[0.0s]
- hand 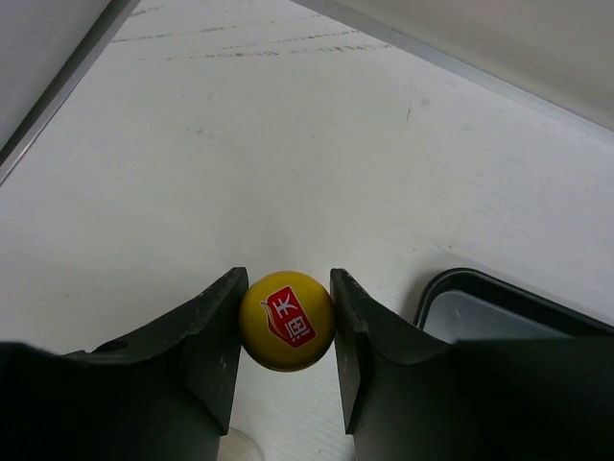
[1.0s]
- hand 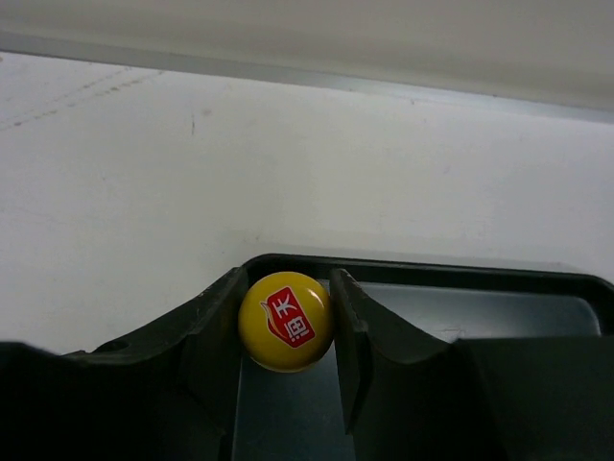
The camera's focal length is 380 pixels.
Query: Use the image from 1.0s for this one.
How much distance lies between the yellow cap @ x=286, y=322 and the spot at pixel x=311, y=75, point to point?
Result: 34.6 cm or so.
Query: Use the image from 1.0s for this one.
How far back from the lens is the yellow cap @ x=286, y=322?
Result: It's 12.0 cm away.
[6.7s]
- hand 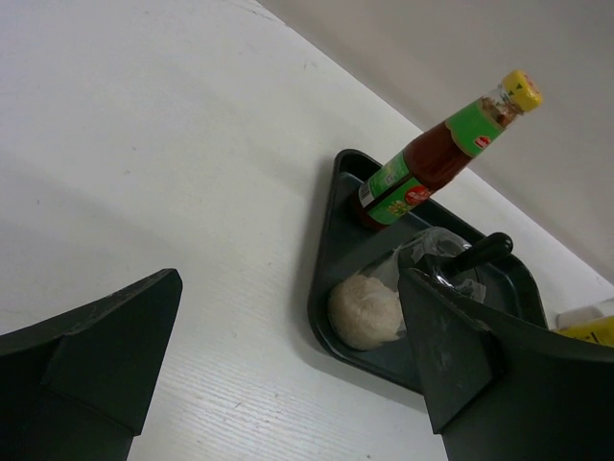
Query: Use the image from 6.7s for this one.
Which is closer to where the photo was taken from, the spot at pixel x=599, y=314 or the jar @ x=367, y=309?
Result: the jar @ x=367, y=309
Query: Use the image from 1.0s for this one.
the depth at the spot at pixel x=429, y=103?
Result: The camera is 39.5 cm from the spot at pixel x=429, y=103.
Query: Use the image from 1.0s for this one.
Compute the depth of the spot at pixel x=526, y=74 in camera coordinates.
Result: Its depth is about 36.8 cm.
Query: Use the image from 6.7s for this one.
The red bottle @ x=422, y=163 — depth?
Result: 33.3 cm from the camera.
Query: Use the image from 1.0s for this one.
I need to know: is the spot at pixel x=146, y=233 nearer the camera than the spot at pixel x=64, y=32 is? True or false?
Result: true
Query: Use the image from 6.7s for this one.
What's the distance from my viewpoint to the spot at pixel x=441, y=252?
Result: Close to 25.1 cm.
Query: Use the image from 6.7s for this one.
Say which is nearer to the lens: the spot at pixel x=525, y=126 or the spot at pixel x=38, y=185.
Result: The spot at pixel x=38, y=185 is nearer.
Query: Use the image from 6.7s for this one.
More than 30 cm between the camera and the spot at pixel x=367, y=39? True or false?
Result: true
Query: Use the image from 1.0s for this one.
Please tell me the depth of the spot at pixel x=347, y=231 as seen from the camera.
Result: About 34.8 cm.
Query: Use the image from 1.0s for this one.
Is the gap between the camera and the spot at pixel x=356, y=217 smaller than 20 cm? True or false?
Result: false
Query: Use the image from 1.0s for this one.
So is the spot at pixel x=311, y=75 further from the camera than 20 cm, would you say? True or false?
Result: true
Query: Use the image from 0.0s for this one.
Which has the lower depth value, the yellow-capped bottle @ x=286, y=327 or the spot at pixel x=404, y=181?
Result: The yellow-capped bottle @ x=286, y=327 is the nearer one.
